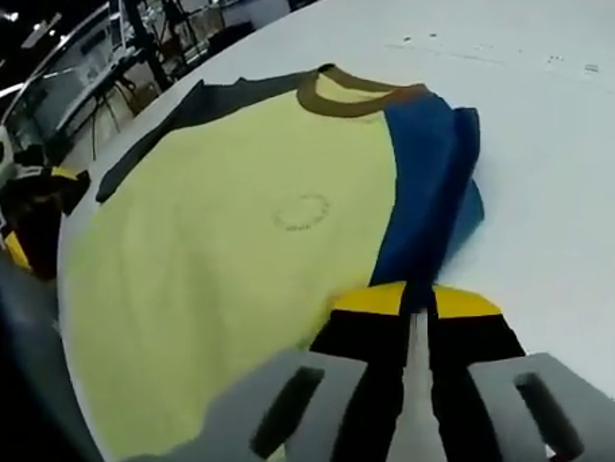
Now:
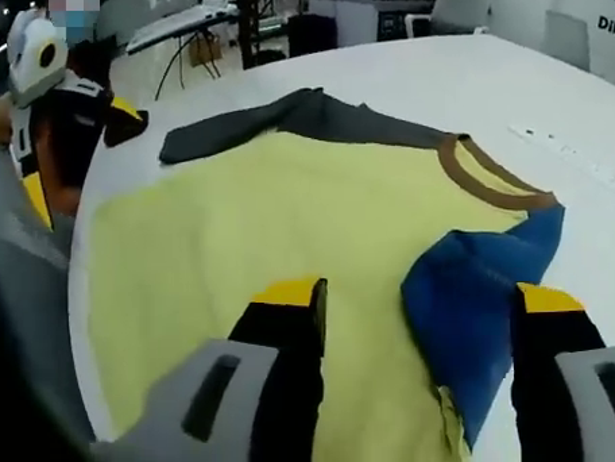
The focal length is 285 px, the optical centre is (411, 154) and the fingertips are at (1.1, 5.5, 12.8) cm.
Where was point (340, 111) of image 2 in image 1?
[219, 93]
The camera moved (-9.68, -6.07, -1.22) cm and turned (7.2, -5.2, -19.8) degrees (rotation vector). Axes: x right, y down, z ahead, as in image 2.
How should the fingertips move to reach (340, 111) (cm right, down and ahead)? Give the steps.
In image 1: (219, 93)
Lens distortion: too large to triangulate
Depth ≈ 34.7 cm
Right of the camera ≈ -9.0 cm
Down from the camera ≈ -5.4 cm
From the fingertips = (right, down, depth) - fingertips = (-9.0, -5.4, 34.7) - (1.1, 5.5, 12.8) = (-10.1, -10.9, 21.9) cm
Between the fingers? no
